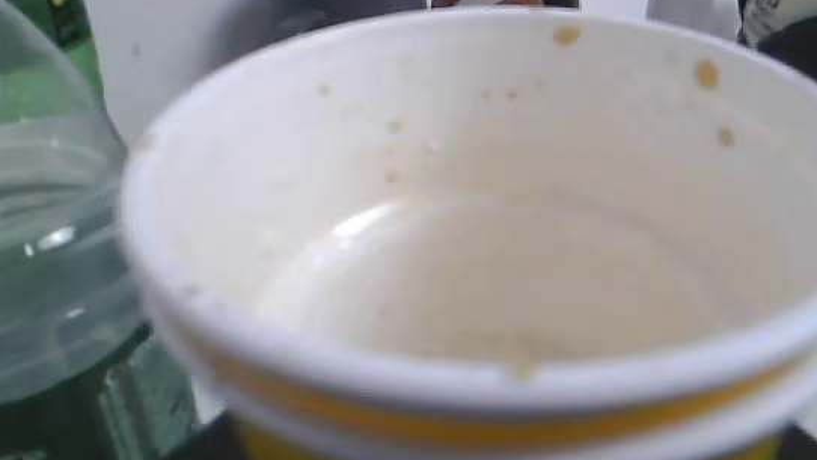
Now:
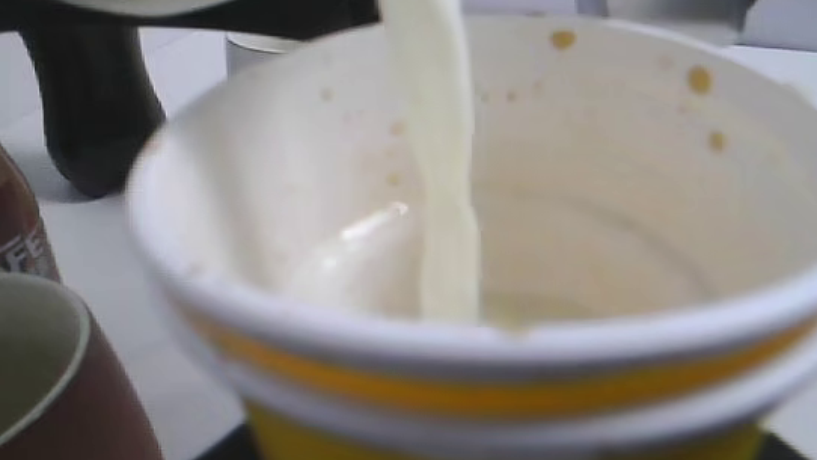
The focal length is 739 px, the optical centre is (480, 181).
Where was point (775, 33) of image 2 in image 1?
out of view
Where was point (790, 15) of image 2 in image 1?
out of view
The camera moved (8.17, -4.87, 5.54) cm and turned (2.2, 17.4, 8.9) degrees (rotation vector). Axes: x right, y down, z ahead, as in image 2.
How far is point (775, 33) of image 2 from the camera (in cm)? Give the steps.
Match in image 1: out of view, so can't triangulate
Depth ≈ 60.8 cm
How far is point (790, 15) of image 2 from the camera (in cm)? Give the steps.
Match in image 1: out of view, so can't triangulate
Depth ≈ 59.7 cm
